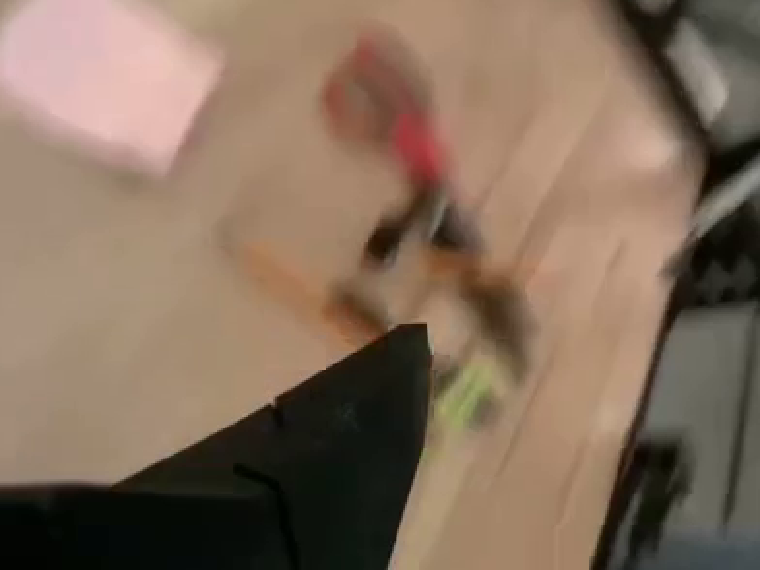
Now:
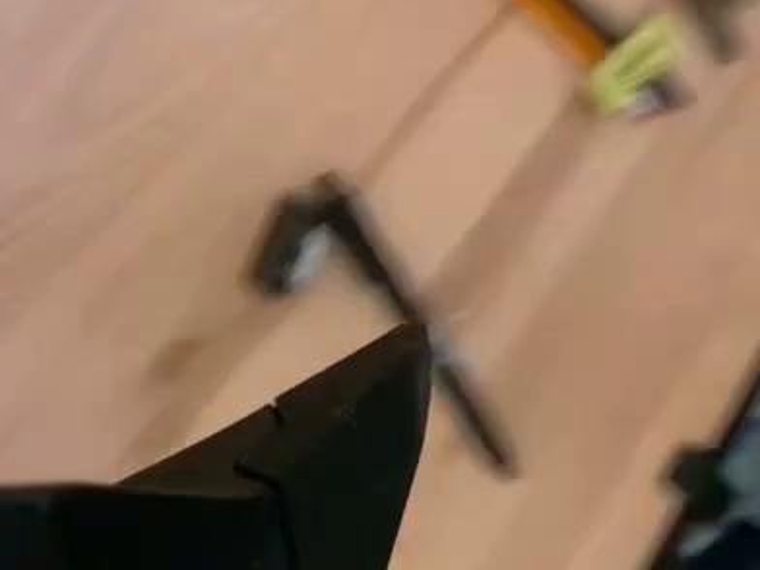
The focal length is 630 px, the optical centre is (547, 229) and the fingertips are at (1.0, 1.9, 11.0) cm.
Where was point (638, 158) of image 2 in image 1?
[472, 459]
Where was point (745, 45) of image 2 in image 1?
[533, 365]
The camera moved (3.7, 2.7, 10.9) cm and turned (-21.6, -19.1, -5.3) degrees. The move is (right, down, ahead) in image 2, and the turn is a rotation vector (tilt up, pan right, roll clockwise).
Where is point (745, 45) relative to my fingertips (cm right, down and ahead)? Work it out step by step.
In image 1: (533, 365)
Lens distortion: small
With the camera's turn undone = (533, 365) rotated by (21.6, 19.1, 5.3) degrees = (749, 132)
Parallax in y = 132 − 45 = 87 px
Pixels from centre = 132 − 229 = -97 px
Depth = (focal length × move down − pixels from centre × move ahead) ÷ parallax = (630 × 2.7 − (-97) × 10.9) ÷ 87 = (1701 − (-1057.3)) ÷ 87 = 2758.3 ÷ 87 = 31.7 cm
Right of the camera = (x − centre x) × depth ÷ focal length = (745 − 547) × 31.7 ÷ 630 = 10.0 cm
Down from the camera = (y − centre y) × depth ÷ focal length = (45 − 229) × 31.7 ÷ 630 = -9.3 cm
Offset = (right, down, depth) − fingertips = (10.0, -9.3, 31.7) − (1.0, 1.9, 11.0) = (9.0, -11.2, 20.7) cm
Would the fingertips close on that exact spot? no
